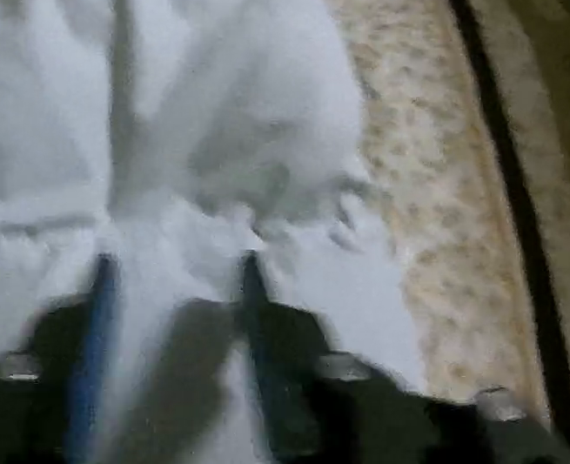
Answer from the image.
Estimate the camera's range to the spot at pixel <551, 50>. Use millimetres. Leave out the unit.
314

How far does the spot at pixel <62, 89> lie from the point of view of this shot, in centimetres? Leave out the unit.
12.8

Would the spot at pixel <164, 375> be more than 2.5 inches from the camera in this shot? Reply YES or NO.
YES

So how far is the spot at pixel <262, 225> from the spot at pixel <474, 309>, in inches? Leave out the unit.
5.8

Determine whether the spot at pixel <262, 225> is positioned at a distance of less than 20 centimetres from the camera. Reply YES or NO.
YES

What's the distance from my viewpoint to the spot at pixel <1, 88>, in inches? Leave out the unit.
4.8

